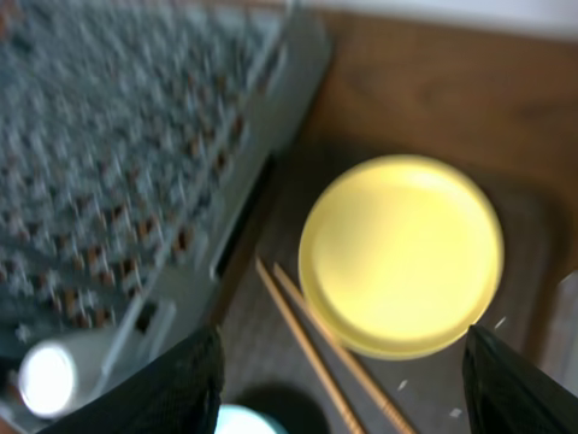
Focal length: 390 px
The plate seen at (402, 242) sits 38 cm from the camera.
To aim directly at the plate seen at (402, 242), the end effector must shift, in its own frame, down.
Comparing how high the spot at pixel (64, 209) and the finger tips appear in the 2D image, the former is higher.
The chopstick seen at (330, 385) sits 35 cm from the camera.
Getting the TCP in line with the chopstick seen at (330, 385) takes 1 cm left and 22 cm down.
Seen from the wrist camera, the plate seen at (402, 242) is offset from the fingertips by 6 cm right.
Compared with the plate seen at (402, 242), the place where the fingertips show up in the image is lower.
